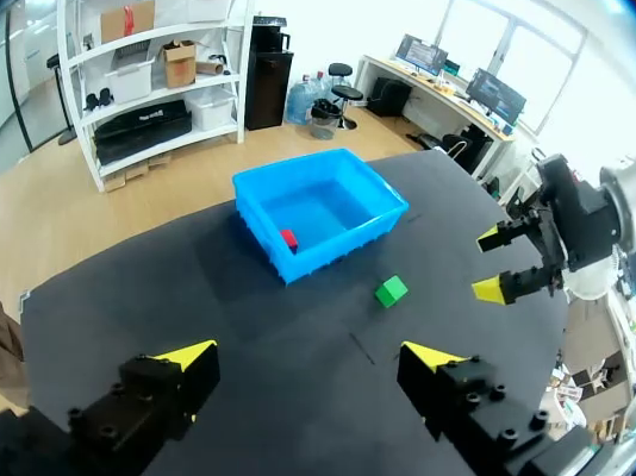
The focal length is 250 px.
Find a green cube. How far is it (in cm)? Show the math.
Position in the image: (393, 289)
Endpoints: (380, 301), (401, 280)
Size in the image = √((401 − 380)² + (301 − 280)²) = 30 px
Physical size ≈ 4.2 cm
Distance = focal length × physical size ÷ size in the image = 250 × 4.2 ÷ 30 = 35.0 cm
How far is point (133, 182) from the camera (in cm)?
135.1
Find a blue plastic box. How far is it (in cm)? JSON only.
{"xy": [326, 195], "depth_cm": 44.7}
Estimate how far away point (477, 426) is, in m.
0.04
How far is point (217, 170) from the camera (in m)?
1.53
